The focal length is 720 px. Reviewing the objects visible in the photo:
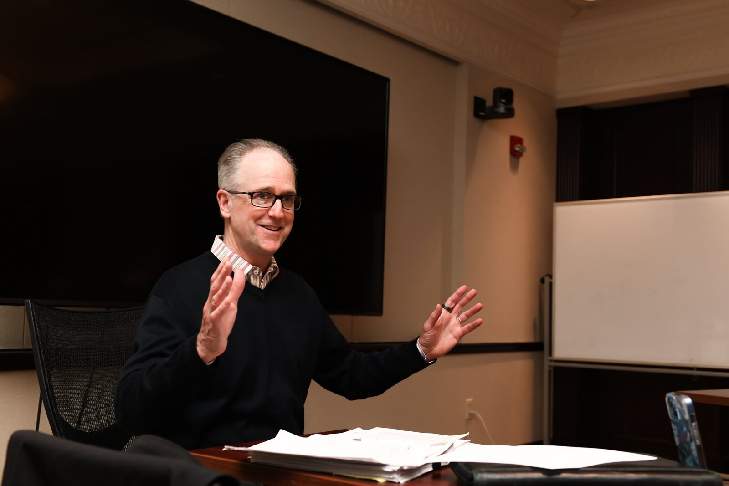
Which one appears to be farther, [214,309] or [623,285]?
[623,285]

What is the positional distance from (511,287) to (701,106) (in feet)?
5.74

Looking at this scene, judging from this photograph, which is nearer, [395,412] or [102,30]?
[102,30]

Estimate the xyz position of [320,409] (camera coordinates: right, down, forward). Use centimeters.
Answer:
(-21, 80, 344)

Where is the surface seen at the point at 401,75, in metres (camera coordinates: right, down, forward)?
(0.21, -0.95, 4.09)

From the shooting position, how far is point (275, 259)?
2.93m

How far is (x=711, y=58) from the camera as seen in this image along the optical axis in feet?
15.3

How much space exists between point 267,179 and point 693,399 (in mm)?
1860

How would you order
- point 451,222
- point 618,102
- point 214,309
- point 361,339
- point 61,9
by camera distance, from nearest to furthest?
point 214,309
point 61,9
point 361,339
point 451,222
point 618,102

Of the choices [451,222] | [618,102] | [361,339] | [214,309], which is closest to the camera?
[214,309]

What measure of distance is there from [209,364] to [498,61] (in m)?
3.91

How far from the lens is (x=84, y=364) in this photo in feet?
6.22

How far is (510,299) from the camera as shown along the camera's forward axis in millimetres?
4875

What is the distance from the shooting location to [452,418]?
431 centimetres

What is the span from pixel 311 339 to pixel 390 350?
20cm

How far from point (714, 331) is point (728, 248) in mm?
486

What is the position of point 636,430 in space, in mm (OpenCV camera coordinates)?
(1880, 1299, 4996)

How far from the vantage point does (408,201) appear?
4.08 meters

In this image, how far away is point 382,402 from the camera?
3836 mm

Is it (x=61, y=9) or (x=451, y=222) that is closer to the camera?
(x=61, y=9)

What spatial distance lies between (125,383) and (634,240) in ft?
12.5

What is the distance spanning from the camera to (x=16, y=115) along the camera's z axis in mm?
2164

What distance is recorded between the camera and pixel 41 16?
2230mm
